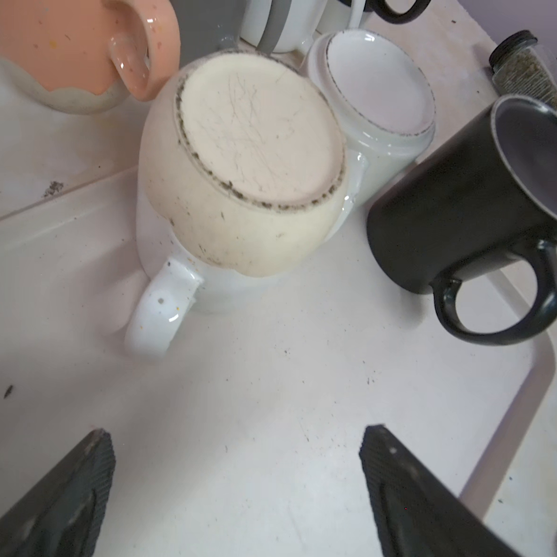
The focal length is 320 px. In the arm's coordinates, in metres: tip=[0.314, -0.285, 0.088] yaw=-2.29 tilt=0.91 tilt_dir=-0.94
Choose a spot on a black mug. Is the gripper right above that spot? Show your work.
Black mug: pixel (505, 193)
Where the gripper would land: (193, 440)
Gap right in the image ≈ 0.134 m
Gap up in the image ≈ 0.101 m
Image right, in the arm's axes = (cos(yaw), sin(yaw)) = (cos(-2.29), sin(-2.29)) = (-0.659, -0.752)
Image up, in the arm's axes = (-sin(yaw), cos(yaw)) = (0.752, -0.659)
Move = gap right × image right + gap up × image up = 0.134 × (-0.659, -0.752) + 0.101 × (0.752, -0.659) = (-0.012, -0.167) m
Goal = tip + move = (0.314, -0.285) + (-0.012, -0.167) = (0.302, -0.452) m
Distance to move = √((-0.012)² + (-0.167)²) = 0.167 m
Lined up (within 0.02 m)? 0.167 ≥ 0.02, so no
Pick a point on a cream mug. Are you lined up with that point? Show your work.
Cream mug: pixel (245, 179)
Where the gripper would land: (193, 440)
Gap right in the image ≈ -0.002 m
Gap up in the image ≈ 0.077 m
Image right, in the arm's axes = (cos(yaw), sin(yaw)) = (cos(-2.29), sin(-2.29)) = (-0.659, -0.752)
Image up, in the arm's axes = (-sin(yaw), cos(yaw)) = (0.752, -0.659)
Move = gap right × image right + gap up × image up = -0.002 × (-0.659, -0.752) + 0.077 × (0.752, -0.659) = (0.059, -0.049) m
Goal = tip + move = (0.314, -0.285) + (0.059, -0.049) = (0.373, -0.334) m
Distance to move = √(0.059² + (-0.049)²) = 0.077 m
Lined up (within 0.02 m)? 0.077 ≥ 0.02, so no
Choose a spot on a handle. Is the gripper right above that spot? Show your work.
Handle: pixel (144, 79)
Where the gripper would land: (193, 440)
Gap right in the image ≈ -0.043 m
Gap up in the image ≈ 0.164 m
Image right, in the arm's axes = (cos(yaw), sin(yaw)) = (cos(-2.29), sin(-2.29)) = (-0.659, -0.752)
Image up, in the arm's axes = (-sin(yaw), cos(yaw)) = (0.752, -0.659)
Move = gap right × image right + gap up × image up = -0.043 × (-0.659, -0.752) + 0.164 × (0.752, -0.659) = (0.152, -0.076) m
Goal = tip + move = (0.314, -0.285) + (0.152, -0.076) = (0.466, -0.361) m
Distance to move = √(0.152² + (-0.076)²) = 0.170 m
Lined up (within 0.02 m)? 0.170 ≥ 0.02, so no
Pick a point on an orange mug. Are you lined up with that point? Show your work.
Orange mug: pixel (71, 48)
Where the gripper would land: (193, 440)
Gap right in the image ≈ -0.079 m
Gap up in the image ≈ 0.171 m
Image right, in the arm's axes = (cos(yaw), sin(yaw)) = (cos(-2.29), sin(-2.29)) = (-0.659, -0.752)
Image up, in the arm's axes = (-sin(yaw), cos(yaw)) = (0.752, -0.659)
Move = gap right × image right + gap up × image up = -0.079 × (-0.659, -0.752) + 0.171 × (0.752, -0.659) = (0.181, -0.053) m
Goal = tip + move = (0.314, -0.285) + (0.181, -0.053) = (0.495, -0.338) m
Distance to move = √(0.181² + (-0.053)²) = 0.189 m
Lined up (within 0.02 m)? 0.189 ≥ 0.02, so no
